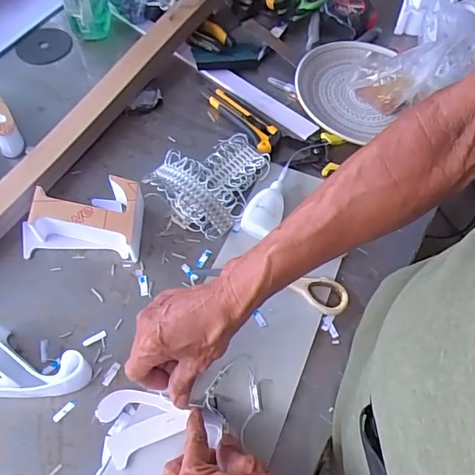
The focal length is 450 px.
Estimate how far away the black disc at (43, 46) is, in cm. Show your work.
Edge pixels: (20, 58), (68, 34)
True span across the line of sight ≈ 8.9 cm
Span in pixels = sqrt((68 - 20)^2 + (58 - 34)^2) = 54 px
Distance from the camera = focal length * true span / span in pixels = 450 * 8.9 / 54 = 74.2 cm
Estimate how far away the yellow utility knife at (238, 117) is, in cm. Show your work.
Edge pixels: (207, 89), (272, 150)
True span across the line of sight ≈ 12.9 cm
Span in pixels = sqrt((272 - 207)^2 + (150 - 89)^2) = 89 px
Distance from the camera = focal length * true span / span in pixels = 450 * 12.9 / 89 = 65.2 cm
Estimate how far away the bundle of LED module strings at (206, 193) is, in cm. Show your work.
Edge pixels: (246, 136), (172, 220)
True span across the line of sight ≈ 14.6 cm
Span in pixels = sqrt((246 - 172)^2 + (220 - 136)^2) = 112 px
Distance from the camera = focal length * true span / span in pixels = 450 * 14.6 / 112 = 58.7 cm
